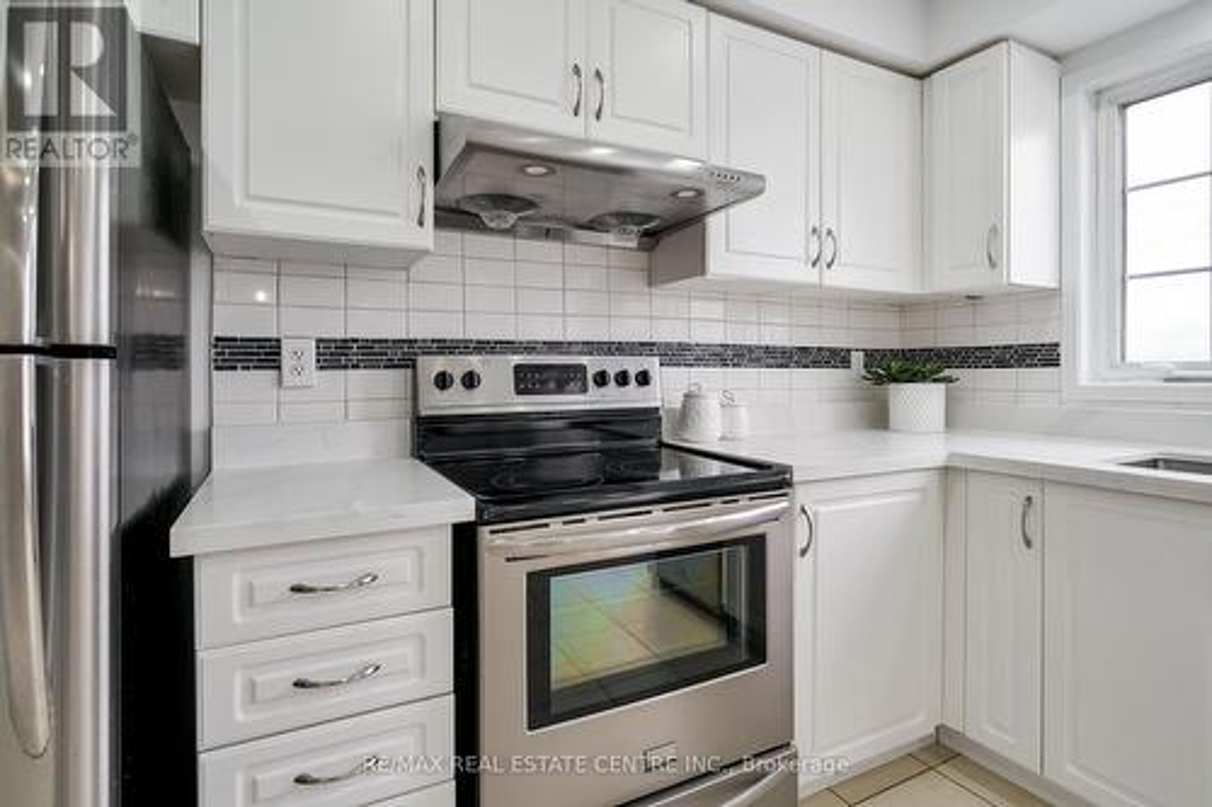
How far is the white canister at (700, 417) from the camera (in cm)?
186.5
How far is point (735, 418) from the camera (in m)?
1.940
